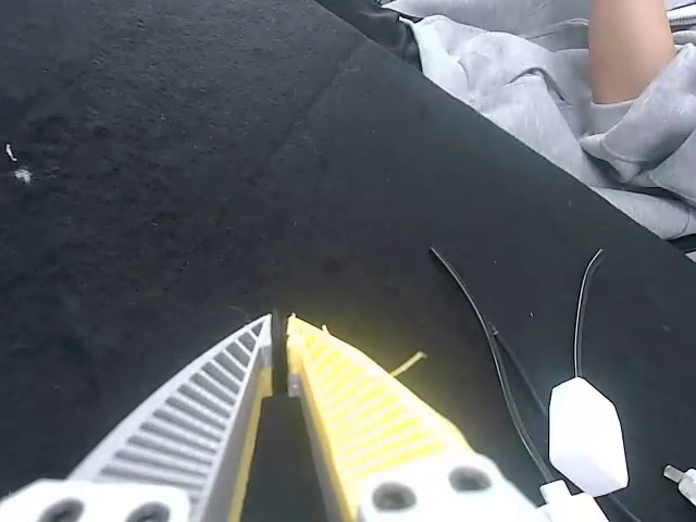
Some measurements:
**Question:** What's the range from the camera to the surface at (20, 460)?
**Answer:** Approx. 14.7 cm

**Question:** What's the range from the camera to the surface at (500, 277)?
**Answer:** Approx. 28.8 cm

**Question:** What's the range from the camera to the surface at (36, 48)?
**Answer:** Approx. 23.6 cm

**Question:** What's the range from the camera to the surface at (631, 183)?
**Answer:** Approx. 53.0 cm

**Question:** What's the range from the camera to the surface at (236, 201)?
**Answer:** Approx. 23.6 cm

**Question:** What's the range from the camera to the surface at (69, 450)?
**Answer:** Approx. 15.4 cm

